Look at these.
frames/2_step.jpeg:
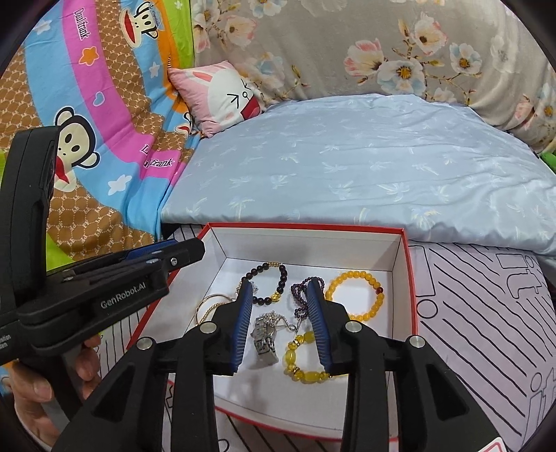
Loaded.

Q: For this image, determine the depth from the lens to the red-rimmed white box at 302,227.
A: 8.9in or so.
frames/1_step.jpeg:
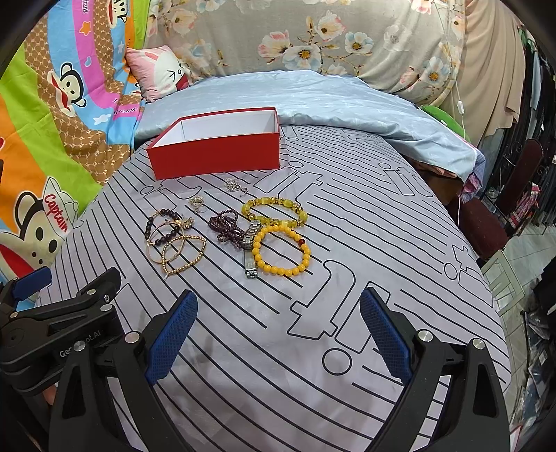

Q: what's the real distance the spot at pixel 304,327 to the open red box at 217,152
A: approx 11.2in
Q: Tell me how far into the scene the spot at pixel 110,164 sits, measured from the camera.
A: The depth is 17.2in.
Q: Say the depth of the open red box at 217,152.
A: Estimated at 12.6in.
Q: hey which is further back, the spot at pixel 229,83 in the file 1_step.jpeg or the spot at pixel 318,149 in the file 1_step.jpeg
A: The spot at pixel 229,83 in the file 1_step.jpeg is the farther one.
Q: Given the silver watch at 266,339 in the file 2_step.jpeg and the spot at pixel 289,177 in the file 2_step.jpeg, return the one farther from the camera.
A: It's the spot at pixel 289,177 in the file 2_step.jpeg.
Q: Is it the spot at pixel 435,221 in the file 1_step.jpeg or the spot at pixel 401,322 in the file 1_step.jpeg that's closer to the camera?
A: The closer one is the spot at pixel 401,322 in the file 1_step.jpeg.
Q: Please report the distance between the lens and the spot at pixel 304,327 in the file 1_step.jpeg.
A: About 7.1in from the camera.
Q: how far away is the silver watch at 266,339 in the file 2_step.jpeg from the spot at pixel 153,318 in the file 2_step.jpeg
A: roughly 4.5in
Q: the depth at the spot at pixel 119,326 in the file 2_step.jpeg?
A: The camera is 9.1in from the spot at pixel 119,326 in the file 2_step.jpeg.
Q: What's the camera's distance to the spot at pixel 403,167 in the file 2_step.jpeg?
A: Its depth is about 12.8in.
